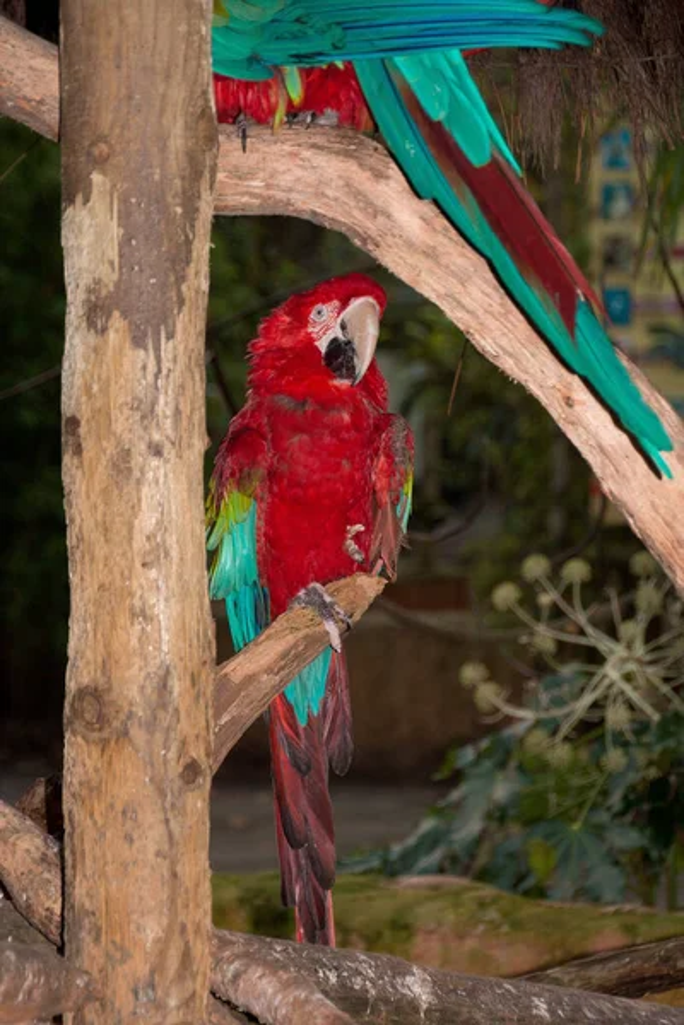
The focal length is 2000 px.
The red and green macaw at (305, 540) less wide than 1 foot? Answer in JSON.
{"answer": true}

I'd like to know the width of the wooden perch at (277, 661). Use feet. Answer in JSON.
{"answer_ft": 0.2}

